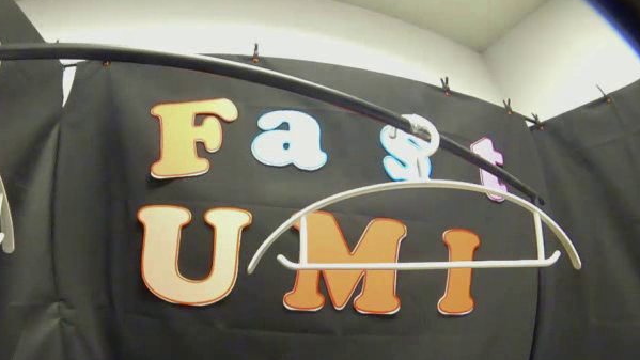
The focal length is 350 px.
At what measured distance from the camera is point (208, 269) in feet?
2.960

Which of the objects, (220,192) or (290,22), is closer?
(220,192)

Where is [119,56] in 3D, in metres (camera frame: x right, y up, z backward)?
(-0.173, 0.150, -0.272)

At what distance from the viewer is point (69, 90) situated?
3.261ft

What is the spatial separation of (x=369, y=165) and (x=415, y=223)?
0.864ft

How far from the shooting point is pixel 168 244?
35.37 inches

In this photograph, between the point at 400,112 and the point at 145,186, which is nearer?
the point at 145,186

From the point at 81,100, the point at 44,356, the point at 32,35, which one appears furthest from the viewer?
the point at 81,100

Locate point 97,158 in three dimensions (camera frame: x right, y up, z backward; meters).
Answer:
(-0.706, 0.116, -0.951)

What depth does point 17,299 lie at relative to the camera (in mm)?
559

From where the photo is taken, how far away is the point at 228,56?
4.095 feet

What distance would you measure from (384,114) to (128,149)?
911 mm

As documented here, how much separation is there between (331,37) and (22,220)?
1.628 meters

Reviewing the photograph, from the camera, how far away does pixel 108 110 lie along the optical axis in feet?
3.377

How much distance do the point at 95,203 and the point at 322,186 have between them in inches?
28.39

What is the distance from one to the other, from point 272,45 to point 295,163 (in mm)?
871

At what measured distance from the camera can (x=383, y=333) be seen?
3.019ft

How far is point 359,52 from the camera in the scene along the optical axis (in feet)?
5.291

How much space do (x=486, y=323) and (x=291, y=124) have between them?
96.3 centimetres

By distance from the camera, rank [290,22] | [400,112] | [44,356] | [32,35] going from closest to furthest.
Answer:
1. [44,356]
2. [32,35]
3. [400,112]
4. [290,22]

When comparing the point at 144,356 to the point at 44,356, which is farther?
the point at 144,356

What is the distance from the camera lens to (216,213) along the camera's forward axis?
96.3 centimetres

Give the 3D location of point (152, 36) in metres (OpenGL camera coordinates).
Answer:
(-0.670, 0.803, -1.333)
